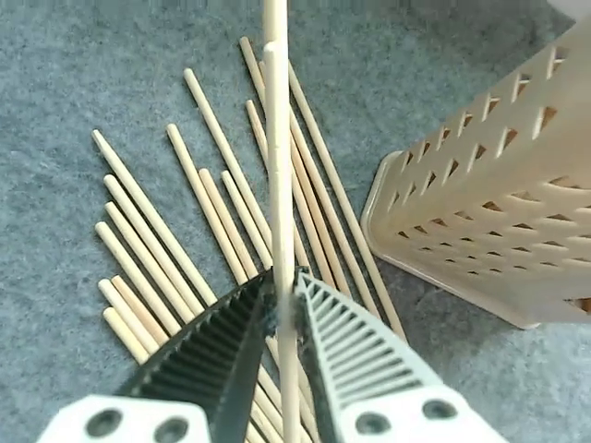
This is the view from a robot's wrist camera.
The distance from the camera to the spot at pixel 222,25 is 25.0cm.
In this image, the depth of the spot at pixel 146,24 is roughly 23.4cm.
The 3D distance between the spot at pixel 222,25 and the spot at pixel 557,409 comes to 31.8cm.
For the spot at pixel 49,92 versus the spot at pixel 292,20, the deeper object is the spot at pixel 292,20.
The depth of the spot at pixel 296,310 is 11.6cm.
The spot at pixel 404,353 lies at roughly 8.7cm from the camera.
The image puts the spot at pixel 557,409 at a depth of 26.6cm.
